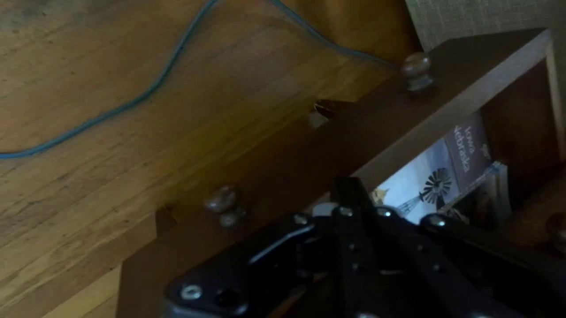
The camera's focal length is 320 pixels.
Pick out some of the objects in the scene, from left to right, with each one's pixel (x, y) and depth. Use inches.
Iowa Nebraska book: [437, 176], 12.4 in
magazine: [485, 204], 13.6 in

